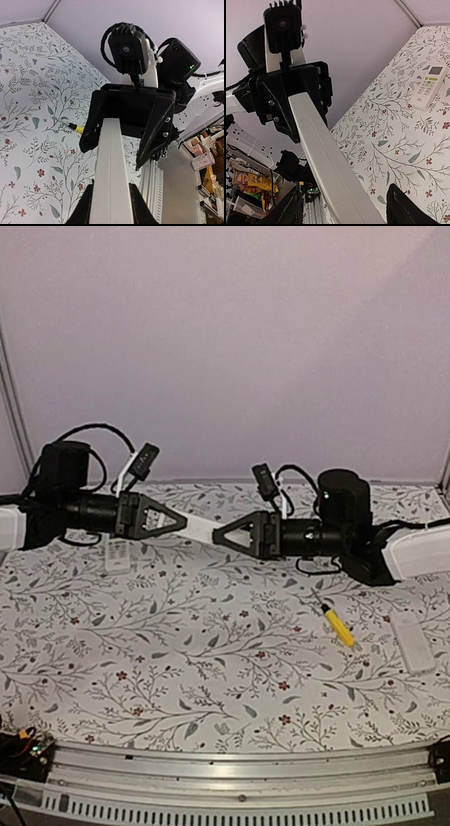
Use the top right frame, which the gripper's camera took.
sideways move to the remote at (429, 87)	right: 20.9cm
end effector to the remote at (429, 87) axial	26.8cm
